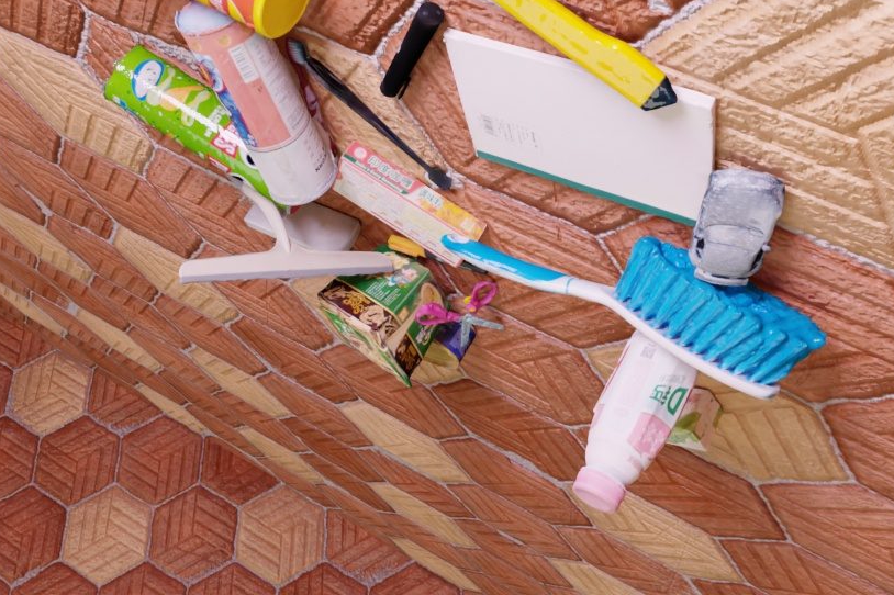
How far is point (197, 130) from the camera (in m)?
1.015
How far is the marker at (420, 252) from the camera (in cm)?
108.0
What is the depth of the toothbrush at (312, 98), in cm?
95.7
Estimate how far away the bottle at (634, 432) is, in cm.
85.9
